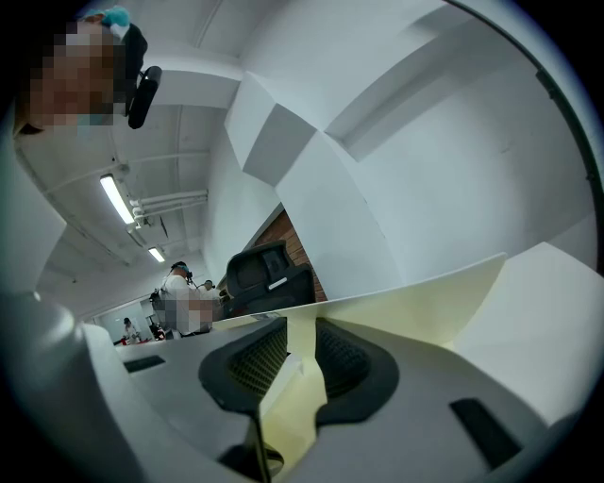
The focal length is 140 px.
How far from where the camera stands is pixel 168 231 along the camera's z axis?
9.475 feet

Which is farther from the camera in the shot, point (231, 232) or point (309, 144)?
point (231, 232)

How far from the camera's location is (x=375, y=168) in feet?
1.812

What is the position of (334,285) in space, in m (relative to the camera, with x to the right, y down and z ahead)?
(0.165, 0.209, 0.673)

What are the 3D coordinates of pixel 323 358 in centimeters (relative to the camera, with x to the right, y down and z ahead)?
(1.6, 8.3, 8.6)

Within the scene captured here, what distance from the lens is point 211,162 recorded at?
5.698 ft

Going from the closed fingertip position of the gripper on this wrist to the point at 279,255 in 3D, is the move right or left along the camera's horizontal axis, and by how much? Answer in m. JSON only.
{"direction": "left", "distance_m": 0.096}

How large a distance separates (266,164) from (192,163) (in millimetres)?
2112

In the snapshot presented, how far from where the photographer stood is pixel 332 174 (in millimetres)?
526

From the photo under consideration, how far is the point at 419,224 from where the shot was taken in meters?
0.485

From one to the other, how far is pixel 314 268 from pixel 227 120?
112.3 centimetres

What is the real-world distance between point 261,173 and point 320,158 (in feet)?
1.140

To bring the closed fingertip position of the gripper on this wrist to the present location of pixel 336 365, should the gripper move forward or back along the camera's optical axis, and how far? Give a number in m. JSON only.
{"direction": "back", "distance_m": 0.034}

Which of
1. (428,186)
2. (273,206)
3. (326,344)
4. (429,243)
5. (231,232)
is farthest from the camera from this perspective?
(231,232)

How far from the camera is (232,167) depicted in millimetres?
1293

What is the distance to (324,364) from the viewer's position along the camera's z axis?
0.083 m

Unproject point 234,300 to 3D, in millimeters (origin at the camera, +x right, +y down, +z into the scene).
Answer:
(-248, 215, 481)

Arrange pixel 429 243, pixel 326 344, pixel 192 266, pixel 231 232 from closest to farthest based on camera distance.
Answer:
pixel 326 344, pixel 429 243, pixel 231 232, pixel 192 266

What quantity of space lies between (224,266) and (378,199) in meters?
2.634

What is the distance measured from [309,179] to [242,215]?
37.98 inches

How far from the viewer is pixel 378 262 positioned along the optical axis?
1.602ft

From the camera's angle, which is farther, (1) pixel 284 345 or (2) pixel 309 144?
(2) pixel 309 144

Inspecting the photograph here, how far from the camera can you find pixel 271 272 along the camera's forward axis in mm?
539

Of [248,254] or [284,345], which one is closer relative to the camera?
[284,345]

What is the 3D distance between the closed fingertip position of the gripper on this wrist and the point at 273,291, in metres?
0.488

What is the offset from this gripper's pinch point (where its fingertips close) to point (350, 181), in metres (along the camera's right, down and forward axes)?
(0.190, -0.280, 0.377)

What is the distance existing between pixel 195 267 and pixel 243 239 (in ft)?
14.205
